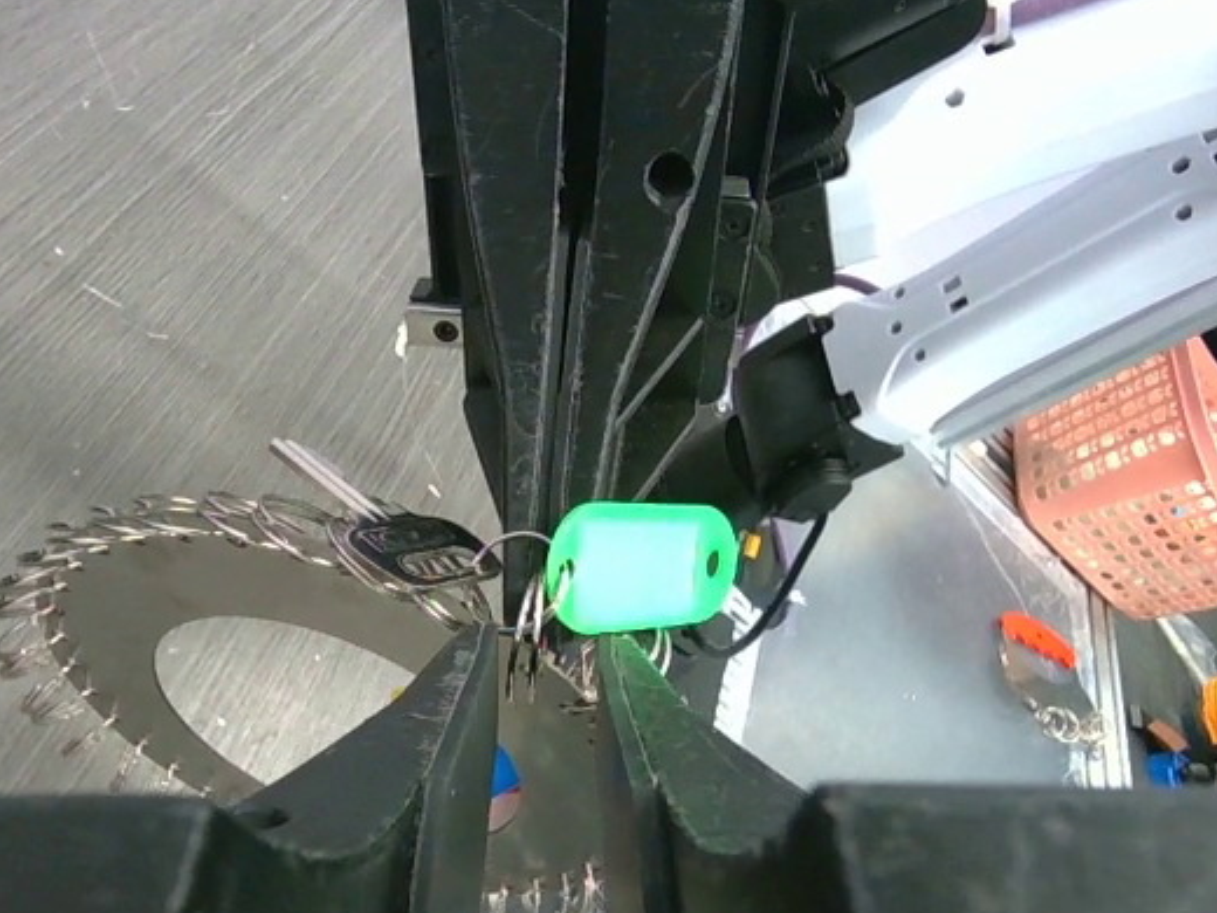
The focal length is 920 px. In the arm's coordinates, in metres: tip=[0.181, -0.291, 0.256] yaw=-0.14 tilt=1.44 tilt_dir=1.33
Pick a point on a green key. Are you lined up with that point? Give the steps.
Green key: pixel (630, 565)
Where the gripper would land if lowered vertically: (149, 870)
Error right in the picture ~ 0.008 m
Error up in the picture ~ 0.010 m
Picture right, in the arm's axes = (cos(yaw), sin(yaw)) = (cos(-0.14), sin(-0.14)) = (0.990, -0.140)
Picture up, in the arm's axes = (-sin(yaw), cos(yaw)) = (0.140, 0.990)
Move = error right * picture right + error up * picture up = 0.008 * (0.990, -0.140) + 0.010 * (0.140, 0.990) = (0.009, 0.009) m
Goal = tip + move = (0.181, -0.291) + (0.009, 0.009) = (0.190, -0.282) m
Length of the move = sqrt(0.009**2 + 0.009**2) = 0.013 m
Lined up (within 0.02 m)? 0.013 < 0.02, so yes
